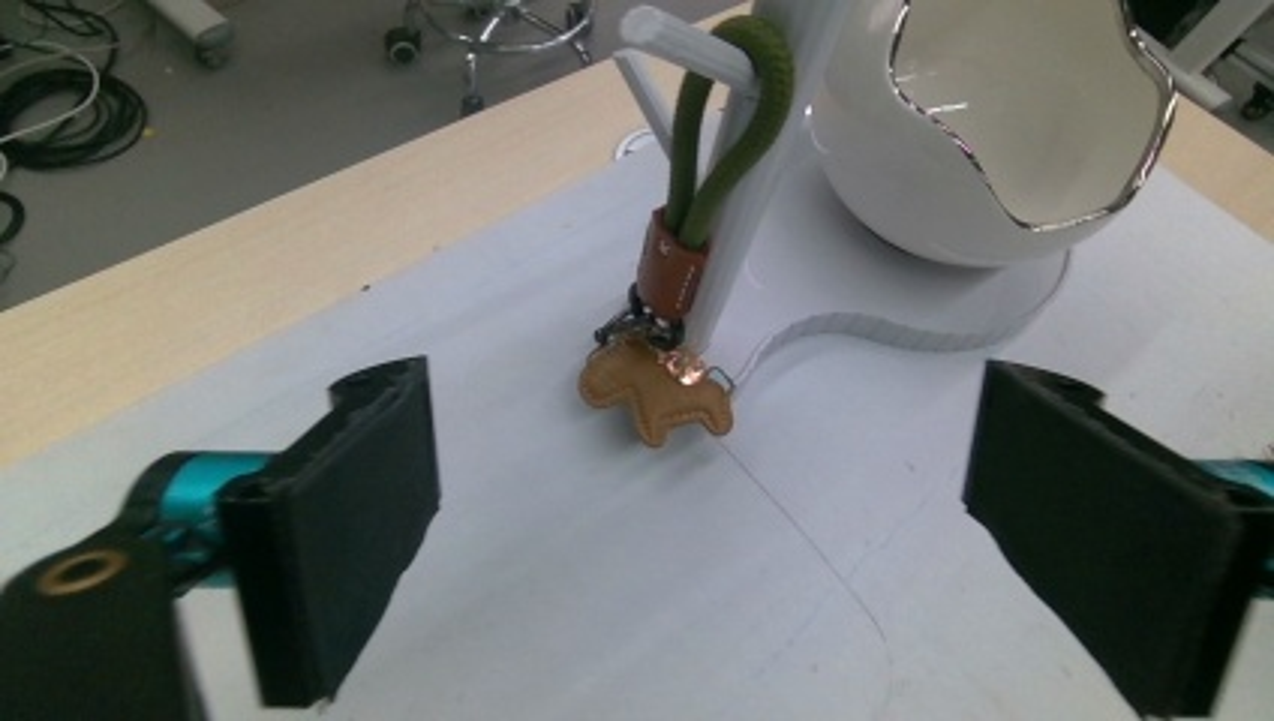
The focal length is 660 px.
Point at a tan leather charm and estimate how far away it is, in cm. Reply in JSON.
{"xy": [671, 268], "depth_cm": 19.5}
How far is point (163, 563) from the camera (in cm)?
6.4
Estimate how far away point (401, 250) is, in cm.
29.8
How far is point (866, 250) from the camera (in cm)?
28.9
